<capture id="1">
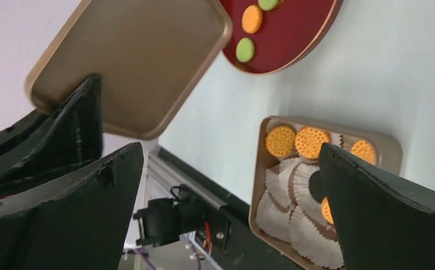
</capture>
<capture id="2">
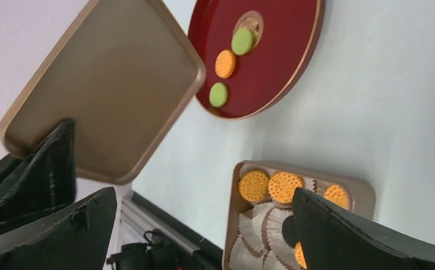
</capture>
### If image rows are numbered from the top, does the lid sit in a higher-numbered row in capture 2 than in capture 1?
yes

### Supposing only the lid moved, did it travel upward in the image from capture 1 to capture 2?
no

